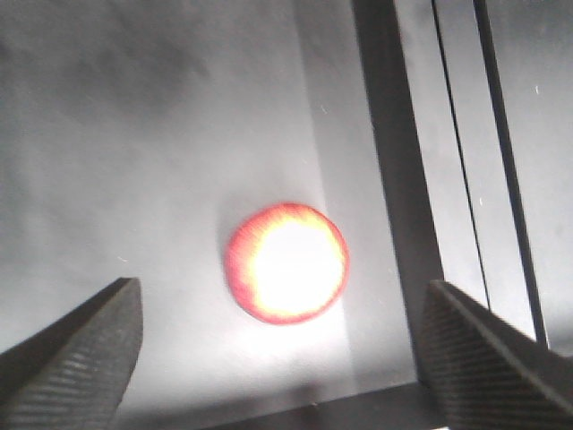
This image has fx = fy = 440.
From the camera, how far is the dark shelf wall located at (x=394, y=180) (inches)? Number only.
12.1
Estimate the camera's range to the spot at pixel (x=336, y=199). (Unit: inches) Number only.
12.7
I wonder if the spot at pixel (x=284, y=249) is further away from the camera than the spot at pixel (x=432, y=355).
Yes
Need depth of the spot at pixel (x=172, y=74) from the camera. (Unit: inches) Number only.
12.3
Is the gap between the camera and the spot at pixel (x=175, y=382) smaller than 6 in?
No
